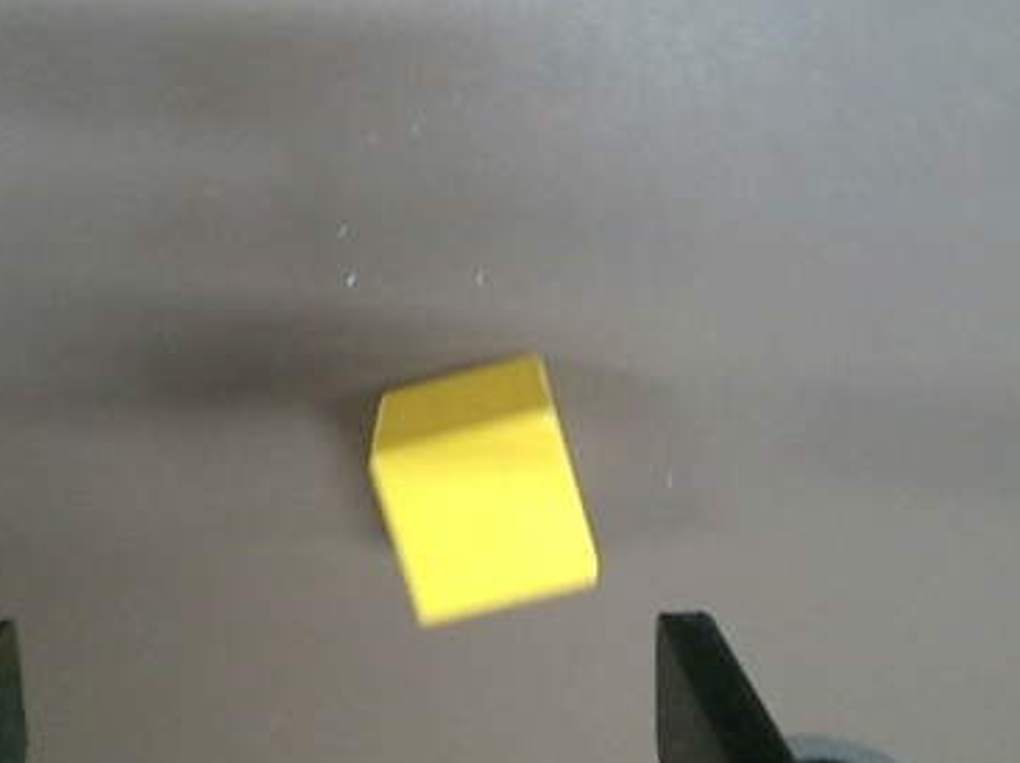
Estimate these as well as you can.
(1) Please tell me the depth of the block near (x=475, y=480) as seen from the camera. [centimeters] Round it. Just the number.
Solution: 28
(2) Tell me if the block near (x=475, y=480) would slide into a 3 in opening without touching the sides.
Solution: yes
